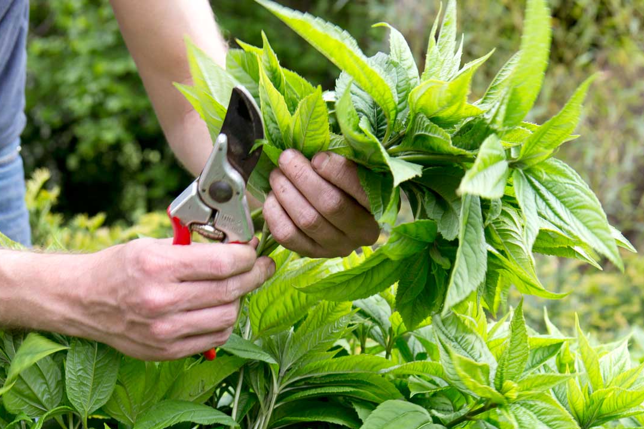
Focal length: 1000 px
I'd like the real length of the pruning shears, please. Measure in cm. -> Approx. 20.4 cm.
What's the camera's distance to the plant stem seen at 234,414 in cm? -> Approx. 80.6 cm.
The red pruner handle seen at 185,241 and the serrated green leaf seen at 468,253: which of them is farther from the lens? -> The red pruner handle.
